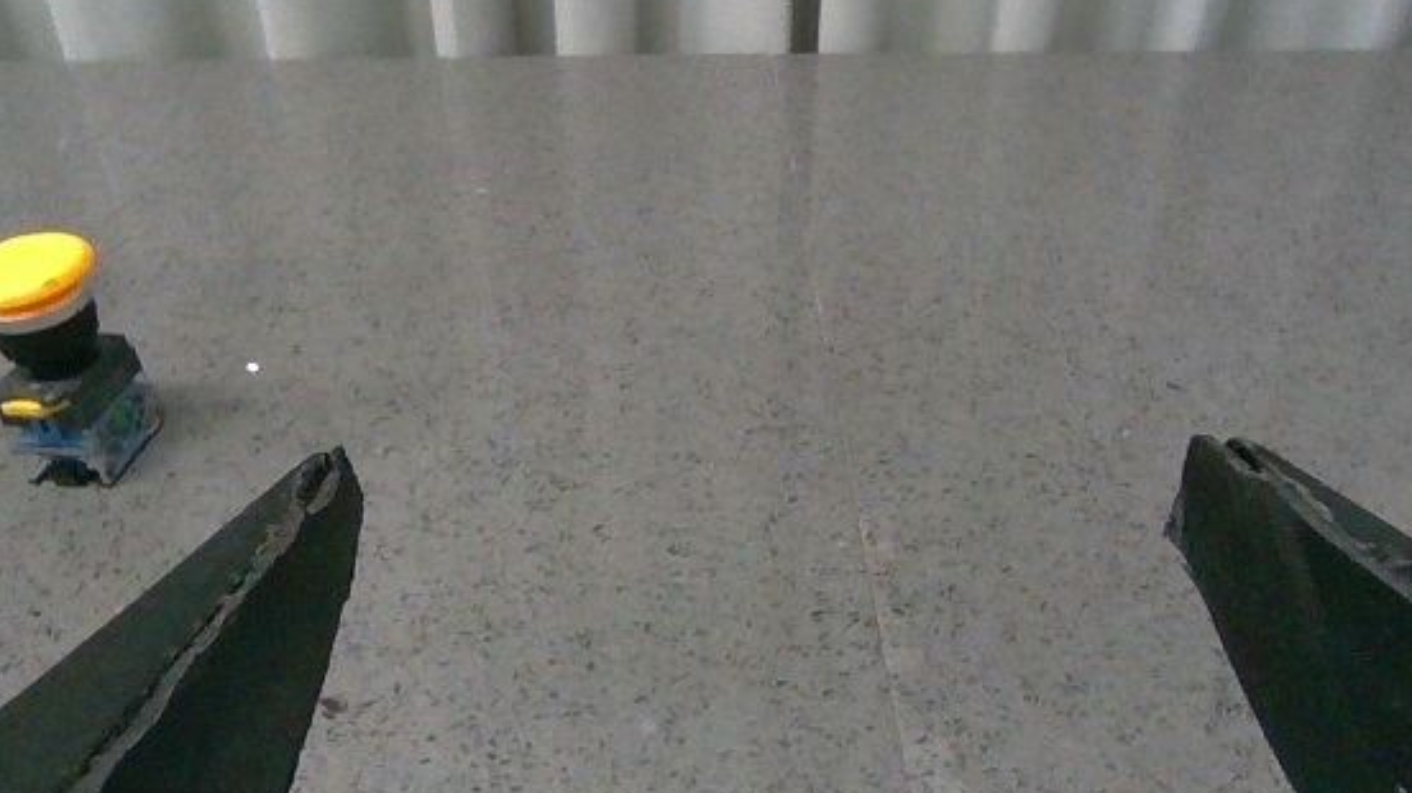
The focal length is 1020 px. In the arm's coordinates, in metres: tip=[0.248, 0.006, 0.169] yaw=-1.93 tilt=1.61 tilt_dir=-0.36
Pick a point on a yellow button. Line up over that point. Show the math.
Yellow button: pixel (21, 274)
Spot straight below the gripper: below the image
Error right in the image ≈ -0.200 m
Error up in the image ≈ 0.182 m
Image right, in the arm's axes = (cos(yaw), sin(yaw)) = (cos(-1.93), sin(-1.93)) = (-0.352, -0.936)
Image up, in the arm's axes = (-sin(yaw), cos(yaw)) = (0.936, -0.352)
Move = error right × image right + error up × image up = -0.200 × (-0.352, -0.936) + 0.182 × (0.936, -0.352) = (0.241, 0.123) m
Target = tip + move = (0.248, 0.006) + (0.241, 0.123) = (0.489, 0.129) m
Distance to move = √(0.241² + 0.123²) = 0.271 m
Lined up to begin with (within 0.02 m)? 0.271 ≥ 0.02, so no
